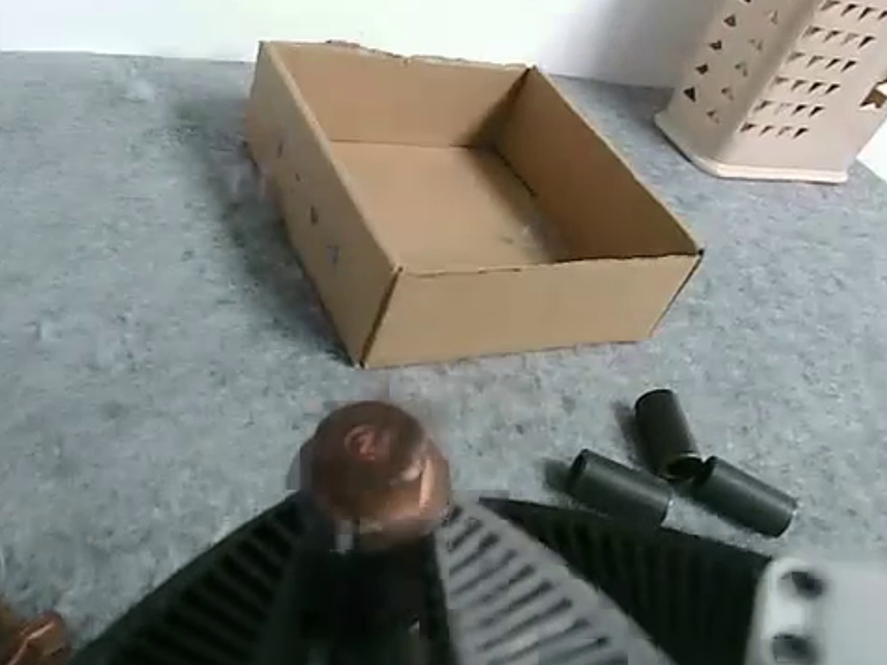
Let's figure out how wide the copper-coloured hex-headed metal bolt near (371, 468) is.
2.0 centimetres
